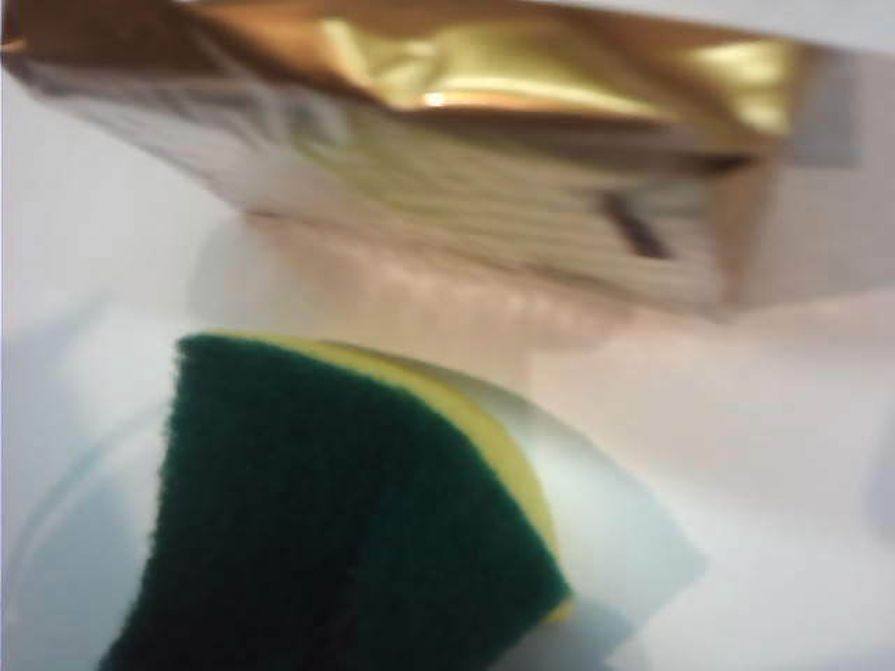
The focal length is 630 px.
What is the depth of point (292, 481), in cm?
8.0
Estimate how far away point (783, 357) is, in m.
0.087
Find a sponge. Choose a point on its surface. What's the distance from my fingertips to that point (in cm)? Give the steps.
Where the fingertips would meet: pixel (396, 580), depth ~ 9.6 cm
Sponge: pixel (343, 527), depth ~ 7.6 cm
Ahead = object depth - fingertip depth = 7.6 - 9.6 = -2.0 cm
Right of the fingertips ~ -0.5 cm
Down from the fingertips ~ -1.4 cm
Distance = sqrt(ahead**2 + right**2 + down**2) = sqrt((-2.0)**2 + (-0.5)**2 + (-1.4)**2) = 2.5 cm
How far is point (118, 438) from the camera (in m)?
0.140
